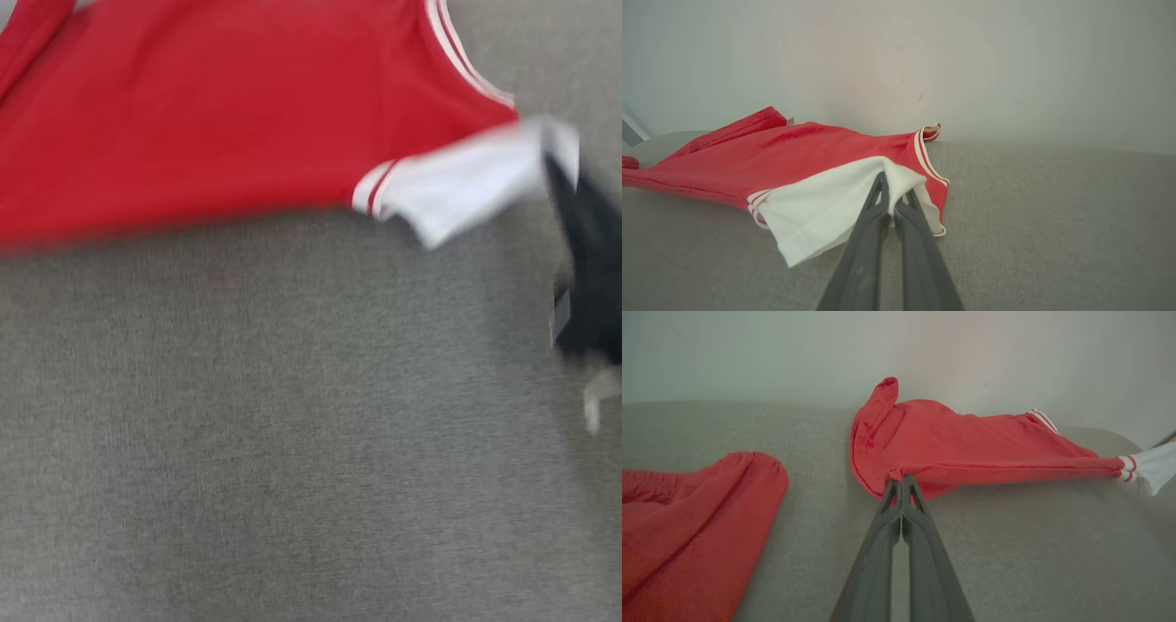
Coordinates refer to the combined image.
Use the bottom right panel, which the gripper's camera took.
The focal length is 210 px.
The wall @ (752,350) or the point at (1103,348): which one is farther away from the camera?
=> The point at (1103,348)
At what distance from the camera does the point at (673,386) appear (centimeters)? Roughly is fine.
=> 34 cm
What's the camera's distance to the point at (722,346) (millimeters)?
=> 315 mm
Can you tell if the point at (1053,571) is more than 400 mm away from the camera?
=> No
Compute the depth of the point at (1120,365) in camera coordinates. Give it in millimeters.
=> 525 mm
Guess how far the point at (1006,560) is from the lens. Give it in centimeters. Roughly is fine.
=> 18 cm
